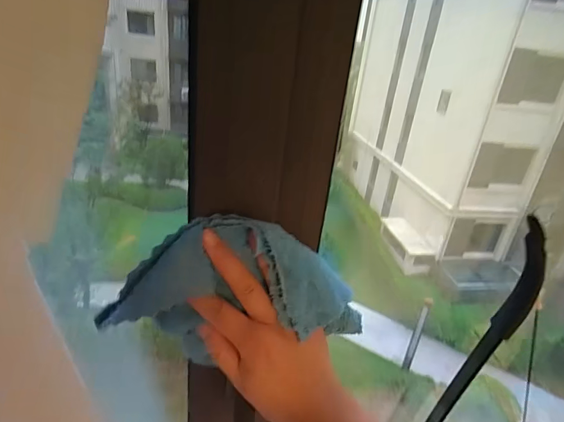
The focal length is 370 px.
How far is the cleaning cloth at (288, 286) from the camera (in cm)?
30.8
